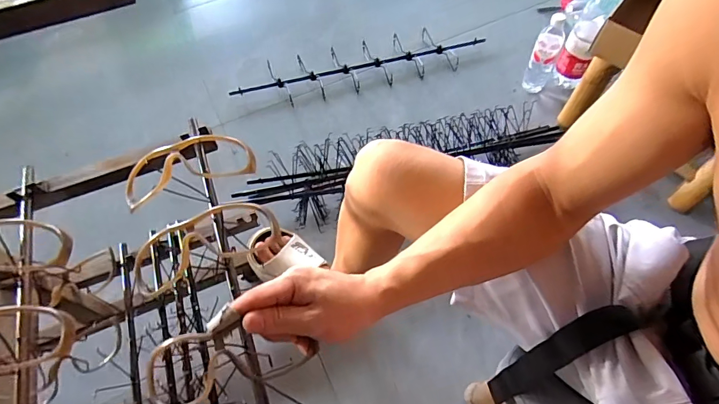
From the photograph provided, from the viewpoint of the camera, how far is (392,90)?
3.520 ft

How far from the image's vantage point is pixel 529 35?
1134mm

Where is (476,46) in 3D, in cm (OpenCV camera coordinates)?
(31.5, -41.9, 112.2)

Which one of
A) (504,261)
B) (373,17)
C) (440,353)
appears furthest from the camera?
(373,17)

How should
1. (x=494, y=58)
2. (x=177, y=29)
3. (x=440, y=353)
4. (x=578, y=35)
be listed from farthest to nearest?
(x=177, y=29) > (x=494, y=58) > (x=578, y=35) > (x=440, y=353)

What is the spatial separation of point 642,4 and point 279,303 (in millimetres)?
862

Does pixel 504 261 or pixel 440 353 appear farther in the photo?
pixel 440 353

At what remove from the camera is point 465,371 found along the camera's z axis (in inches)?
31.11

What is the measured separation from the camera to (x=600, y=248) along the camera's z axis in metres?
0.441

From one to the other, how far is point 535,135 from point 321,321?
0.775 m

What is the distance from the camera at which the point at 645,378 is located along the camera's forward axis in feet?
1.179

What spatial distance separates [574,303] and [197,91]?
0.980 metres

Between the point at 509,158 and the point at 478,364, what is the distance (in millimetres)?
433

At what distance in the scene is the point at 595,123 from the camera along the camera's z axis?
0.317 meters

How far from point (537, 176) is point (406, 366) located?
21.76 inches

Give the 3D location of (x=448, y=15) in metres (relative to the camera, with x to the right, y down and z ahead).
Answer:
(0.340, -0.716, 1.591)

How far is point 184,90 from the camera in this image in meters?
1.108

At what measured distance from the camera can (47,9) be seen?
1.118 ft

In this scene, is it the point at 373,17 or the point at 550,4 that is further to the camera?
the point at 373,17

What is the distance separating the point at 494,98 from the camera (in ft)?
3.507

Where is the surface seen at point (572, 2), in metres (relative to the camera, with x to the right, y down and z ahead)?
(0.584, -0.547, 1.138)

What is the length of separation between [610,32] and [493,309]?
1.944ft

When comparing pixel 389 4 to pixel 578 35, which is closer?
pixel 578 35
